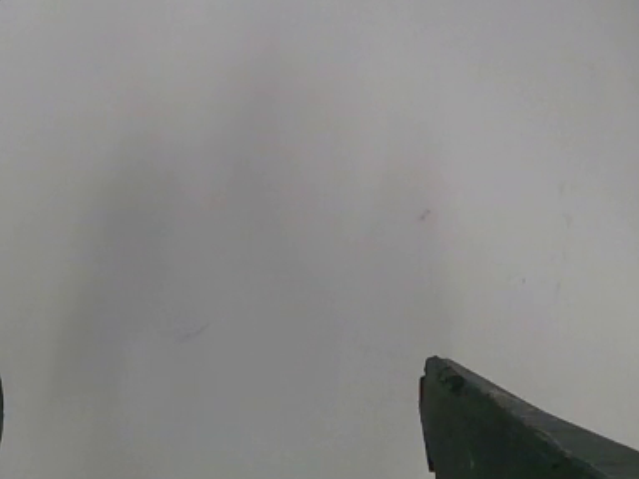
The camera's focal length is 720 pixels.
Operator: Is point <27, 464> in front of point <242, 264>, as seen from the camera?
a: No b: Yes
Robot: b
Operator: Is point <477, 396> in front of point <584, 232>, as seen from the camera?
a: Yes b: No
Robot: a
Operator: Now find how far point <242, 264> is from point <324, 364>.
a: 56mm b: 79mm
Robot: a
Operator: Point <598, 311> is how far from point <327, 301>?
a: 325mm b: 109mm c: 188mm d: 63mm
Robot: b
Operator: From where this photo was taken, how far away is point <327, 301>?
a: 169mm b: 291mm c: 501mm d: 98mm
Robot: b
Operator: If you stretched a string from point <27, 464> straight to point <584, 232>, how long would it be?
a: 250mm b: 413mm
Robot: a
